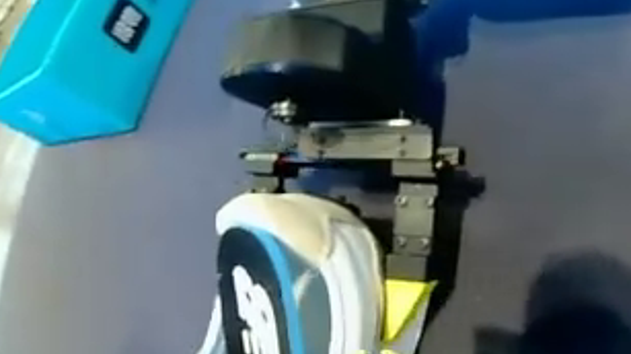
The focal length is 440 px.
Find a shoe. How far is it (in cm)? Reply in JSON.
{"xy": [301, 260], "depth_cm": 16.9}
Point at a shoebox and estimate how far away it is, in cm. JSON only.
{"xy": [85, 54], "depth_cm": 36.9}
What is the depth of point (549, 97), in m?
0.27
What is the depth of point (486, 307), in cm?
23.9
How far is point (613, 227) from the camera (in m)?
0.23
